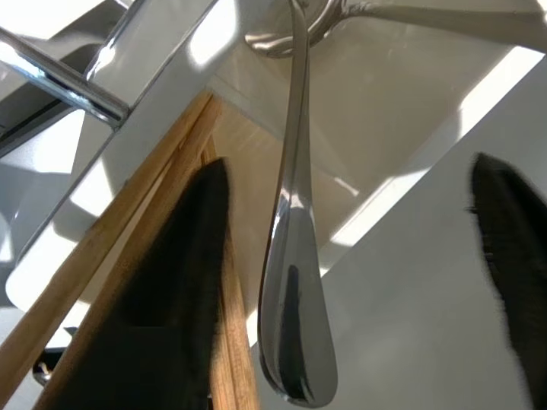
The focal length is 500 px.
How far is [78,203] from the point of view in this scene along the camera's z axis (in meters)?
0.132

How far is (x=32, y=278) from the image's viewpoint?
140 millimetres

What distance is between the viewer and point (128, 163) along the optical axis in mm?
131

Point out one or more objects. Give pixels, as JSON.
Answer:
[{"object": "silver fork", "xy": [294, 300]}, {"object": "wooden chopsticks", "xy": [128, 225]}, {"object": "white utensil cup", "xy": [386, 87]}]

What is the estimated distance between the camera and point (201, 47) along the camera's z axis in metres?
0.120

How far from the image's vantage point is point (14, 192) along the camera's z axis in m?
0.497

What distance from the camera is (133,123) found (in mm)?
126

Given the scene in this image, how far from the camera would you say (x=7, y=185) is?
0.495m
